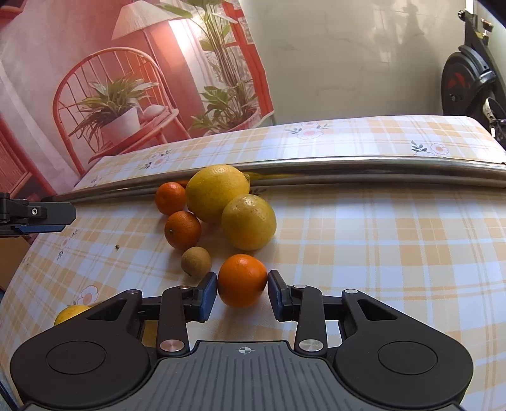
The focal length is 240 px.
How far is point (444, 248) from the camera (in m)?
0.141
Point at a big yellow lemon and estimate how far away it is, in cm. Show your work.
Location: (211, 189)
Edges: (192, 212), (236, 168)
Size in the image = √((236 - 192)² + (212 - 168)²) = 62 px
Real size ≈ 5.9 cm
Depth = focal length · real size / size in the image = 240 · 5.9 / 62 = 22.8 cm
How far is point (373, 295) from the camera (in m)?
0.145
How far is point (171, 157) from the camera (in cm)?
40.3
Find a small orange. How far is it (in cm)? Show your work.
Location: (183, 229)
Edges: (166, 239), (199, 221)
Size in the image = √((199 - 166)² + (239 - 221)²) = 38 px
Real size ≈ 3.6 cm
Depth = focal length · real size / size in the image = 240 · 3.6 / 38 = 22.7 cm
